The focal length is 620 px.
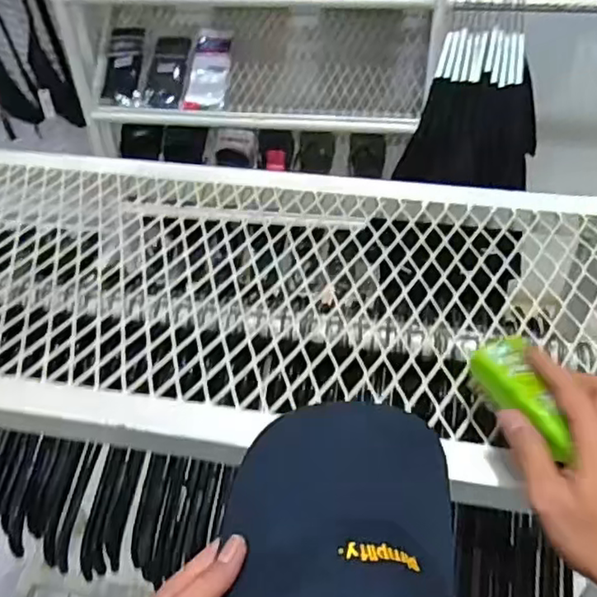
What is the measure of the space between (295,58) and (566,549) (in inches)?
54.47

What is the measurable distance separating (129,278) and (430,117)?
825 mm

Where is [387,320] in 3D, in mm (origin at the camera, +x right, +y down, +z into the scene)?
(85, 21, 590)

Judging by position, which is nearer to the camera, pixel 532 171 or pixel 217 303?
pixel 217 303

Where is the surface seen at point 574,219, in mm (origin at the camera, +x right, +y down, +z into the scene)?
(307, -88, 692)

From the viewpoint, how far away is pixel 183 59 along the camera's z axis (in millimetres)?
1524

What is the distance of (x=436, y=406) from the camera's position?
51.1 centimetres

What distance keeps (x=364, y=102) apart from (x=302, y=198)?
0.820 meters

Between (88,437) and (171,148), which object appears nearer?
(88,437)

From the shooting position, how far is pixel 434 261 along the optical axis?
64.7 centimetres

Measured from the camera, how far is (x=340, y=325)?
23.17 inches

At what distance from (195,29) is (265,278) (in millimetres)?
1110

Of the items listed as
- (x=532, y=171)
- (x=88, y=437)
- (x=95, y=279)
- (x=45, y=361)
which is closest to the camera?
(x=88, y=437)

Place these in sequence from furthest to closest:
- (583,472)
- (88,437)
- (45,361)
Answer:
(45,361), (88,437), (583,472)

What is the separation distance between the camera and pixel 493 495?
18.11 inches

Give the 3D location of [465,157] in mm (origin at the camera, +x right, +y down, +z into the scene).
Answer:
(312, -264, 1162)

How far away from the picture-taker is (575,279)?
618 mm

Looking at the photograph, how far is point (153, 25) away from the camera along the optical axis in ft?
5.083

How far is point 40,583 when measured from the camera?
1.432m

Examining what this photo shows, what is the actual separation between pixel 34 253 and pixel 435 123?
844 mm

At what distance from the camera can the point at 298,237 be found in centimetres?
68.8

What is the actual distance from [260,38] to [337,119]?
0.950 ft

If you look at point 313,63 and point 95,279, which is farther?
point 313,63
